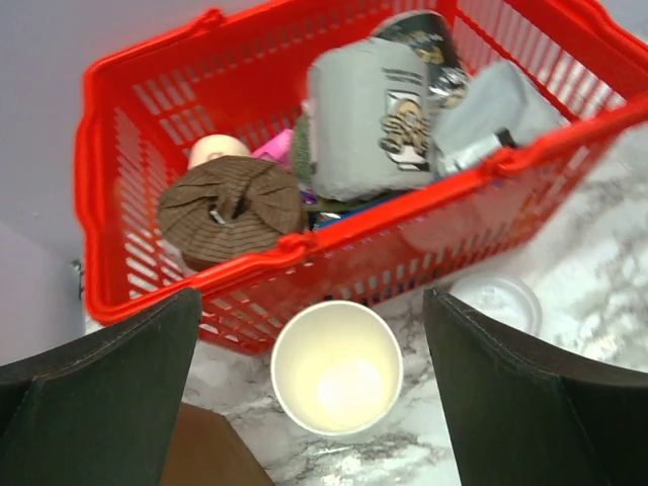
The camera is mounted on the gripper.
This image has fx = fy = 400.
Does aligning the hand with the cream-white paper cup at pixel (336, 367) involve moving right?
yep
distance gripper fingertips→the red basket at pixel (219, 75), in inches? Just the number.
15.9
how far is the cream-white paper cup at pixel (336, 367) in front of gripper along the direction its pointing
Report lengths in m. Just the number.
0.071
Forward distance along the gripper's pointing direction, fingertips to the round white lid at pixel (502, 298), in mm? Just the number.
149
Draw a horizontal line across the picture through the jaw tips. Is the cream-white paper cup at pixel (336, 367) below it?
yep
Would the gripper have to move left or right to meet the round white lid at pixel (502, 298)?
right
